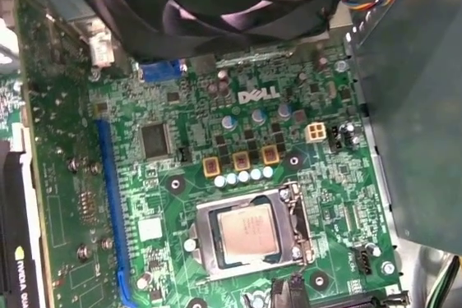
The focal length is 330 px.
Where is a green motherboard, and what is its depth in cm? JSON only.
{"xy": [243, 186], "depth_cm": 20.1}
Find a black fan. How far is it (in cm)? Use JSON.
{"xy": [198, 11], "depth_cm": 12.5}
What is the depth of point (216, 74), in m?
0.21
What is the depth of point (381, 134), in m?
0.21
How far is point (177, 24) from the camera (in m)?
0.15
